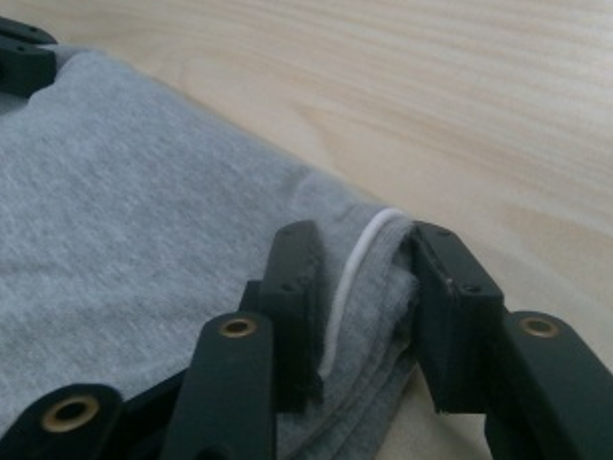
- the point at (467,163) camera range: 5.4 inches.
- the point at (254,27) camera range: 8.0 inches.
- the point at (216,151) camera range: 6.0 inches.
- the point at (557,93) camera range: 5.6 inches.
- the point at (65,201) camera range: 6.1 inches.
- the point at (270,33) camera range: 7.8 inches.
